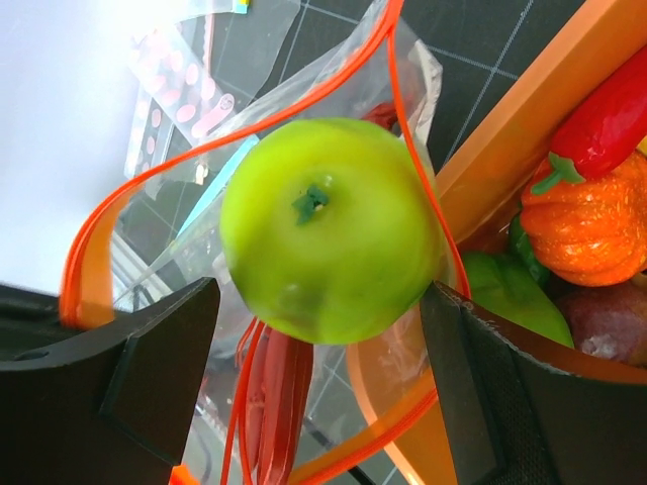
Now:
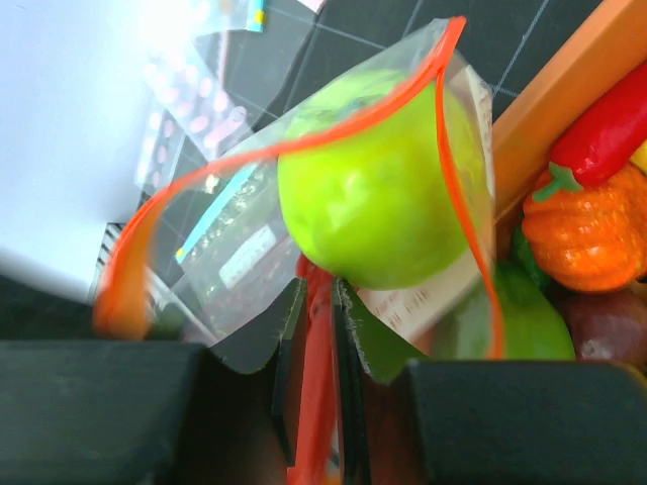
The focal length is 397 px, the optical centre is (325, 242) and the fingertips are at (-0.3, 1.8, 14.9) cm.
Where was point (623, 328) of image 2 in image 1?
[626, 325]
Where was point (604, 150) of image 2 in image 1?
[607, 139]
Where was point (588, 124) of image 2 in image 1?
[590, 112]
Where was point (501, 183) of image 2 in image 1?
[500, 172]
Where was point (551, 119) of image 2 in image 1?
[552, 106]
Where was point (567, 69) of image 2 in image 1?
[571, 50]
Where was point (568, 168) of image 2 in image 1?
[569, 159]
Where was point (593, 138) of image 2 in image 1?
[596, 126]
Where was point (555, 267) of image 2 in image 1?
[555, 262]
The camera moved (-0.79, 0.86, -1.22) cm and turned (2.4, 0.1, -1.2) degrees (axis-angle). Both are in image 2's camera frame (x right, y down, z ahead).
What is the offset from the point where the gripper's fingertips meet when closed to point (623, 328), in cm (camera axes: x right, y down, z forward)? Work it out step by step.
Same point in image 1: (626, 325)
Lens distortion: small
Without the rotation = (626, 325) rotated by (-2.4, -0.1, 1.2) degrees = (626, 349)
Shift in y = 349 - 328 = 21 px
Pixels from centre = 349 - 242 = 107 px
Depth = (focal length * move down - pixels from centre * move ahead) / shift = (397 * 0.86 - 107 * (-1.22)) / 21 = (341.42 - (-130.54)) / 21 = 471.96 / 21 = 22.5 cm
Right of the camera ≈ 17.1 cm
Down from the camera ≈ 5.0 cm
Offset = (right, down, depth) - fingertips = (17.1, 5.0, 22.5) - (-0.3, 1.8, 14.9) = (17.4, 3.2, 7.6) cm
If I closed now, would that point be between the fingertips? no
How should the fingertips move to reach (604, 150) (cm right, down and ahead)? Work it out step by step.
Same point in image 1: (607, 139)
Lens distortion: small
Without the rotation = (607, 139) rotated by (-2.4, -0.1, 1.2) degrees = (605, 163)
Shift in y = 163 - 150 = 13 px
Pixels from centre = 163 - 242 = -79 px
Depth = (focal length * move down - pixels from centre * move ahead) / shift = (397 * 0.86 - (-79) * (-1.22)) / 13 = (341.42 - 96.38) / 13 = 245.04 / 13 = 18.8 cm
Right of the camera ≈ 13.4 cm
Down from the camera ≈ -4.4 cm
Offset = (right, down, depth) - fingertips = (13.4, -4.4, 18.8) - (-0.3, 1.8, 14.9) = (13.7, -6.2, 3.9) cm
If I closed now, would that point be between the fingertips? no
